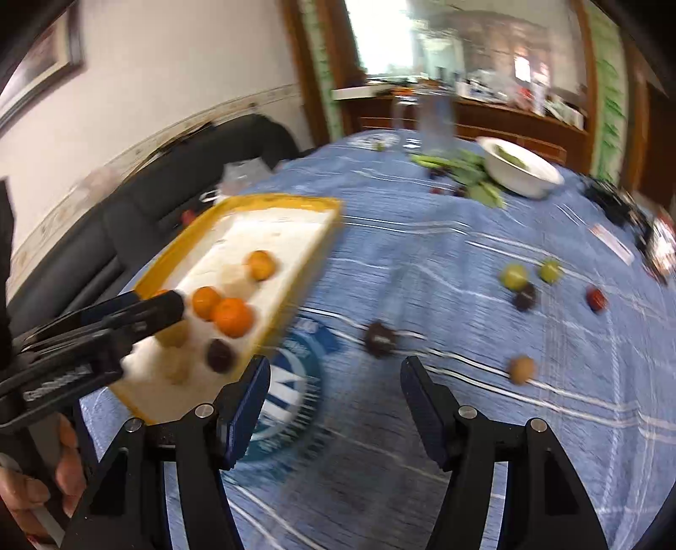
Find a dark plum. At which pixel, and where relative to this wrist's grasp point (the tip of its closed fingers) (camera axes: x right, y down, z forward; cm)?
(220, 354), offset (-9.0, 1.2, 5.6)

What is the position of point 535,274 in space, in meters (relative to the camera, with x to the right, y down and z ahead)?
(0.206, -0.018, 0.206)

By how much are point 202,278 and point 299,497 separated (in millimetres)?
264

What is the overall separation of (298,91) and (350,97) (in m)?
0.646

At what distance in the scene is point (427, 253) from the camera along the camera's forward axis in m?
0.241

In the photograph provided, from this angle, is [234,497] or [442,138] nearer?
[234,497]

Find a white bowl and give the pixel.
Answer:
(521,167)

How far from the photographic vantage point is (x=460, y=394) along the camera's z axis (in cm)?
15.2

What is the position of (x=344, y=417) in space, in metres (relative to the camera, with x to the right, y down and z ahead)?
(0.007, 0.083, 0.157)

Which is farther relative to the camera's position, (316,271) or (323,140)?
(323,140)

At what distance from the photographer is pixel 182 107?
2.925 ft

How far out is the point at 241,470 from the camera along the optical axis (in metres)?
0.138

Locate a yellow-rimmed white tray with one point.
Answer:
(295,270)

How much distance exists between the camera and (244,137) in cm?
104.8

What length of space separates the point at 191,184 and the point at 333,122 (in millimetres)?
964

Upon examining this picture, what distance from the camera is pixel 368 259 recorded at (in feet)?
0.860

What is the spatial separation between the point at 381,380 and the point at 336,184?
0.334 metres

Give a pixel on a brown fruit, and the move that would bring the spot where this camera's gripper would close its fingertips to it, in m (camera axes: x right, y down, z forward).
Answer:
(521, 369), offset (0.125, 0.016, 0.007)

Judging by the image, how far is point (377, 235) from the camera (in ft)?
0.950

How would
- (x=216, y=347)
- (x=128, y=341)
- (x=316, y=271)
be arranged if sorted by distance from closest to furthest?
(x=128, y=341), (x=216, y=347), (x=316, y=271)

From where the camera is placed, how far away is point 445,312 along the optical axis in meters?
0.199
